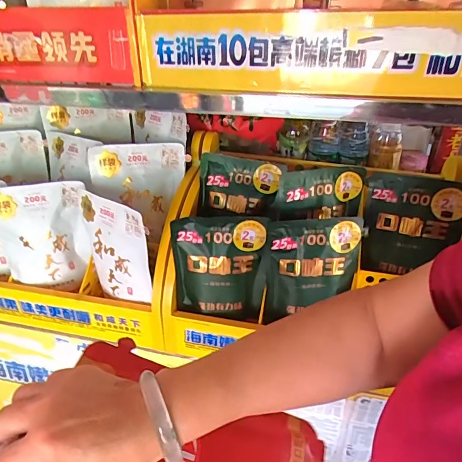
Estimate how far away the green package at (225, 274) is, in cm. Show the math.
Endpoints: (220, 216), (220, 317)
Real size ~ 16.6 cm
Size in the image = 317 - 216 = 101 px
Focal length ~ 380 px
Depth = focal length * real size / size in the image = 380 * 16.6 / 101 = 62.5 cm
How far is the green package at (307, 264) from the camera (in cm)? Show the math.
Endpoints: (273, 221), (273, 321)
Real size ~ 16.3 cm
Size in the image = 321 - 221 = 100 px
Depth = focal length * real size / size in the image = 380 * 16.3 / 100 = 61.9 cm
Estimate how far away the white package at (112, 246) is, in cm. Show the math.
Endpoints: (82, 191), (150, 303)
Real size ~ 22.0 cm
Size in the image = sqrt((150 - 82)**2 + (303 - 191)**2) = 131 px
Depth = focal length * real size / size in the image = 380 * 22.0 / 131 = 63.8 cm
